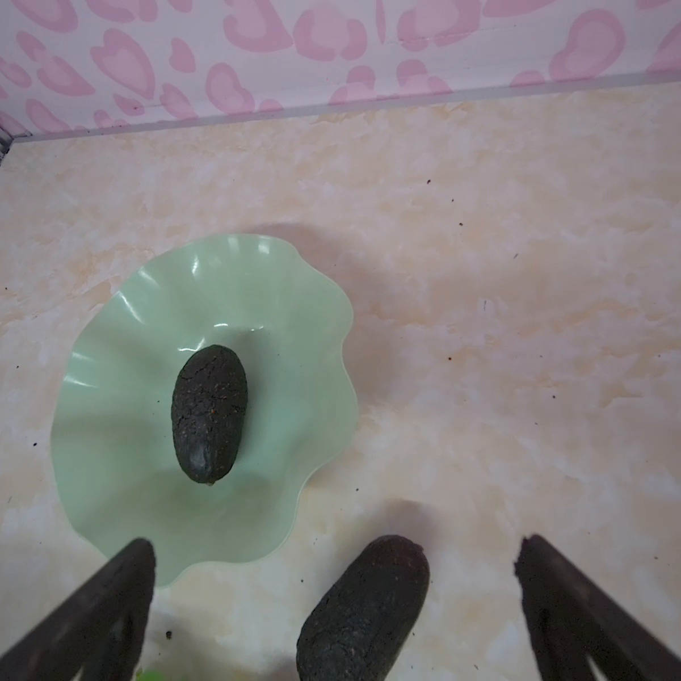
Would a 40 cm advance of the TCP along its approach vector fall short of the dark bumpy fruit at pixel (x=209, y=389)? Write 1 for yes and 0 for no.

0

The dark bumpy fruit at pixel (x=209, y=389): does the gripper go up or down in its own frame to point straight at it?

down

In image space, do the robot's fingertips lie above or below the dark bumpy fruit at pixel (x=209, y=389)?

below

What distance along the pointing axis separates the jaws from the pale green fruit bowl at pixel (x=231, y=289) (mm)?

roughly 241 mm

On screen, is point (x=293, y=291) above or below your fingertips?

above

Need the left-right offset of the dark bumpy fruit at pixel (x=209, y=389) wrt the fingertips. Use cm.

left by 8.2 cm

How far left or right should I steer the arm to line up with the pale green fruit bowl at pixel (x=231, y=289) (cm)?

left by 8.0 cm

